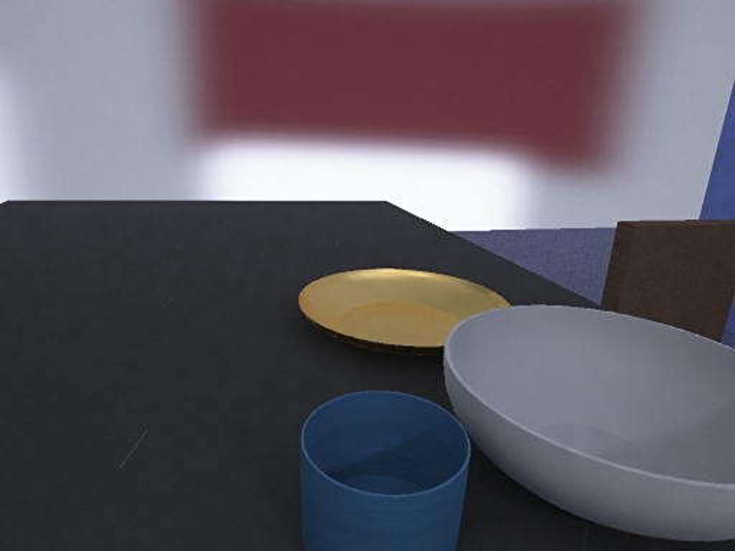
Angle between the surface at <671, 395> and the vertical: 46°
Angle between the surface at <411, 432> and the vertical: 1°
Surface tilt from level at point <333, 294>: 29°
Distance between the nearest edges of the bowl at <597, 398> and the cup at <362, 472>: 1.0 centimeters
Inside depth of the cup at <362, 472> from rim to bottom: 6.1 centimeters
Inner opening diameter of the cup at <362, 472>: 8.7 centimeters
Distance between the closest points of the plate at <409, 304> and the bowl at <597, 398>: 3.6 centimeters
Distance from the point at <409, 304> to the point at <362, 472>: 32.0 centimeters
